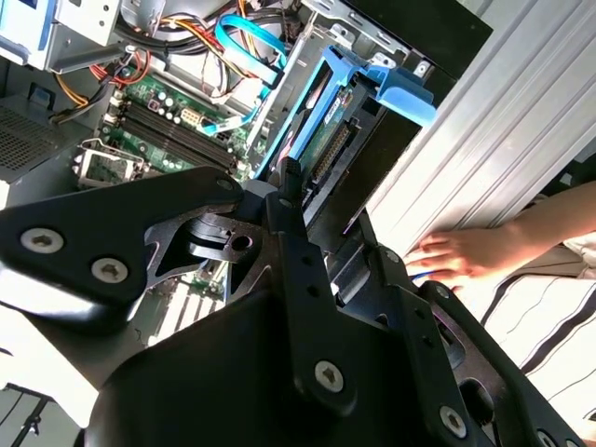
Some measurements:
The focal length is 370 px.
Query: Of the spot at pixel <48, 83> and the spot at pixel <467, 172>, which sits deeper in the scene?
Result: spot at pixel <467, 172>
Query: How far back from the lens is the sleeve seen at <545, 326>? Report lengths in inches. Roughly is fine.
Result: 23
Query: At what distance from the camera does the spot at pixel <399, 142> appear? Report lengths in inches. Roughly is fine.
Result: 5
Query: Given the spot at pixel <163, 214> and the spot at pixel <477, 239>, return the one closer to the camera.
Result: spot at pixel <163, 214>
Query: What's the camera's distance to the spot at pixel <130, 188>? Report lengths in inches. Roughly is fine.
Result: 4
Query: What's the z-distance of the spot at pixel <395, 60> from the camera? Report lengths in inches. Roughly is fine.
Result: 10
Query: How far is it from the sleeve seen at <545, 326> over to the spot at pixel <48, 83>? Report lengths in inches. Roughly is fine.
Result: 30
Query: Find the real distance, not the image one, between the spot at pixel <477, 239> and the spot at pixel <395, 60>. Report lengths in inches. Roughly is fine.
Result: 13
